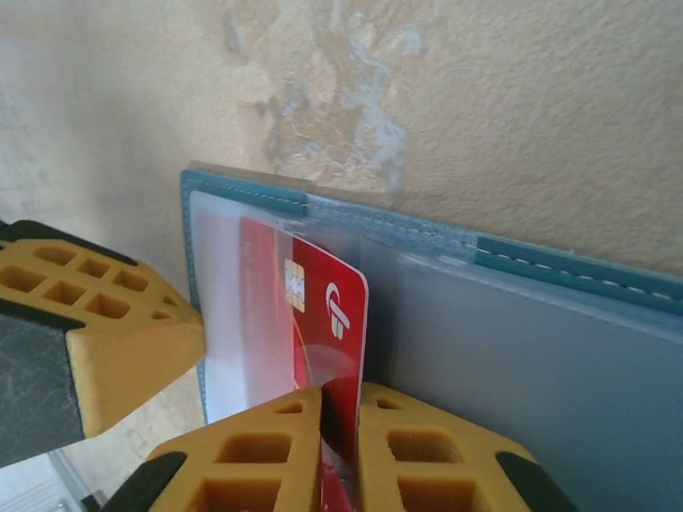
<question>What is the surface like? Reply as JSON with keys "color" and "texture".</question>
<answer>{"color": "beige", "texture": "rough"}</answer>
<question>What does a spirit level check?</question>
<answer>Whether a surface is level or plumb</answer>
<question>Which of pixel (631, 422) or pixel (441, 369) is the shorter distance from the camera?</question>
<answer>pixel (631, 422)</answer>
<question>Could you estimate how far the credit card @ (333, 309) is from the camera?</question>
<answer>83 millimetres</answer>
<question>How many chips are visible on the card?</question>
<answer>One chip</answer>
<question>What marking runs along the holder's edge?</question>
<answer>A line of light stitching runs along its teal edge.</answer>
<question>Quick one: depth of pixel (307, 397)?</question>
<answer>84 millimetres</answer>
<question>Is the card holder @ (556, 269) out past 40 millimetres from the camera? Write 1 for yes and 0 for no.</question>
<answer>1</answer>
